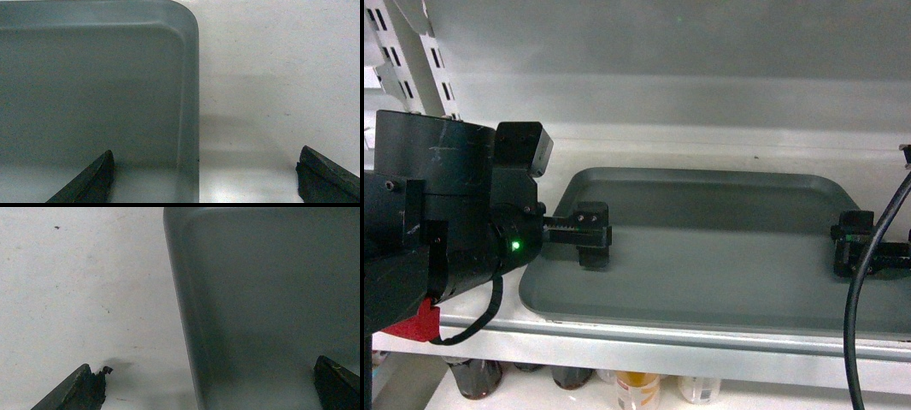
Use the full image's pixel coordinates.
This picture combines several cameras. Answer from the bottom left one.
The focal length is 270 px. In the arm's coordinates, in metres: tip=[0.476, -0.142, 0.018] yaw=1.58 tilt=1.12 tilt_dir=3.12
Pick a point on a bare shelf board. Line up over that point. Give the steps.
Bare shelf board: at (60, 278)
Where the gripper would land: (197, 372)
Error right in the image ≈ -0.063 m
Error up in the image ≈ 0.048 m
Image right, in the arm's axes = (cos(yaw), sin(yaw)) = (cos(1.58), sin(1.58)) = (-0.009, 1.000)
Image up, in the arm's axes = (-sin(yaw), cos(yaw)) = (-1.000, -0.009)
Move = error right * image right + error up * image up = -0.063 * (-0.009, 1.000) + 0.048 * (-1.000, -0.009) = (-0.047, -0.063) m
Target = tip + move = (0.476, -0.142) + (-0.047, -0.063) = (0.429, -0.205) m
Length of the move = sqrt((-0.047)^2 + (-0.063)^2) = 0.079 m
Already lined up (within 0.02 m)? 0.079 >= 0.02, so no
